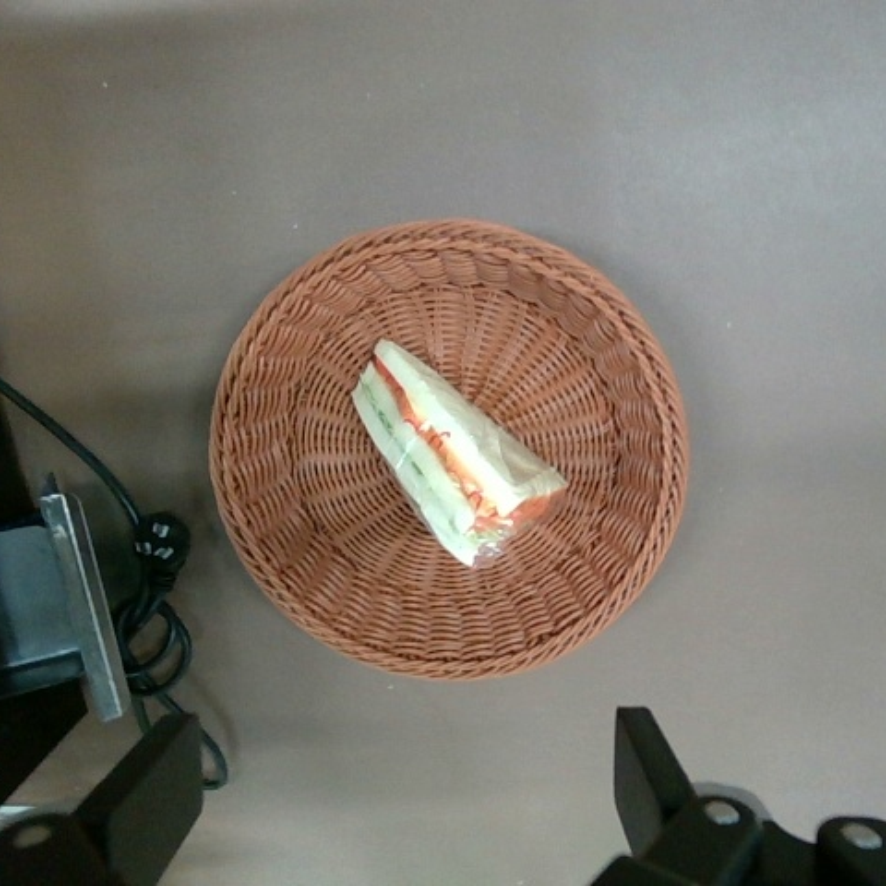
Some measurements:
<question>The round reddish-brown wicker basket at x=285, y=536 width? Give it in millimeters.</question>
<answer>approximately 294 millimetres</answer>
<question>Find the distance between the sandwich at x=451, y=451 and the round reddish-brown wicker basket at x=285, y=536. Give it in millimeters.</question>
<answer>approximately 157 millimetres</answer>
